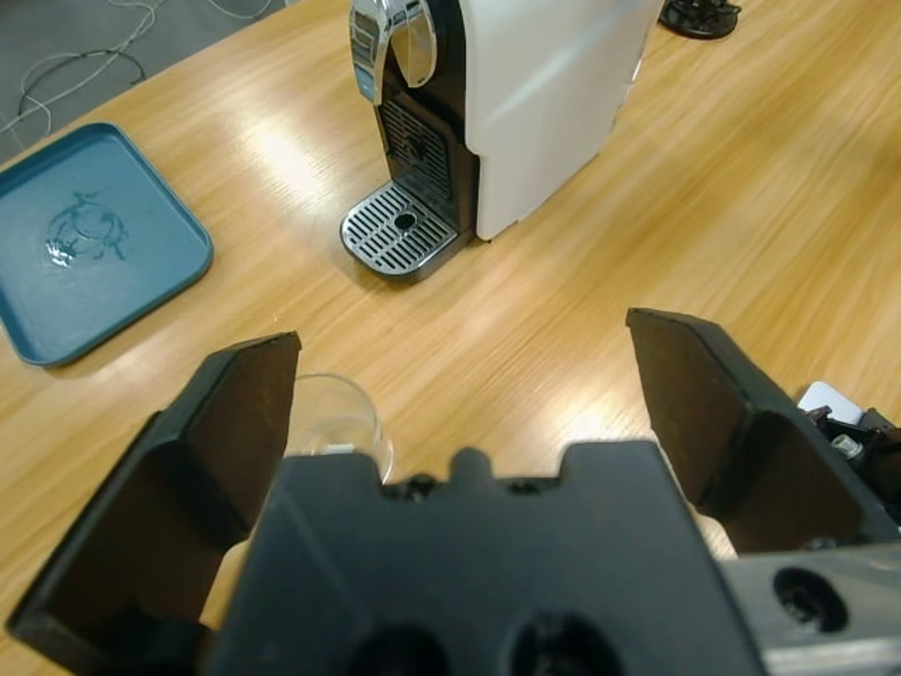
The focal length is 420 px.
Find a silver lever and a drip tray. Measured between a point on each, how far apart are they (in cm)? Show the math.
Silver lever: pixel (380, 21), depth ≈ 20.9 cm
Drip tray: pixel (392, 233), depth ≈ 34.9 cm
Difference in the image plane ≈ 6.5 cm
Depth difference = 34.9 - 20.9 = 14.0 cm
Straight-line distance = √(difference in the image plane² + depth difference²) = √(6.5² + 14.0²) = 15.4 cm
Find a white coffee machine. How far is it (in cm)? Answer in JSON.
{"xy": [496, 95], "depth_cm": 24.3}
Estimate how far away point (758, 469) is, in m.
0.076
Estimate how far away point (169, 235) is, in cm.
37.1
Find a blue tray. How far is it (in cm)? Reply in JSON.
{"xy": [102, 242], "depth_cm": 36.7}
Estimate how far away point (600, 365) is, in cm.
33.5
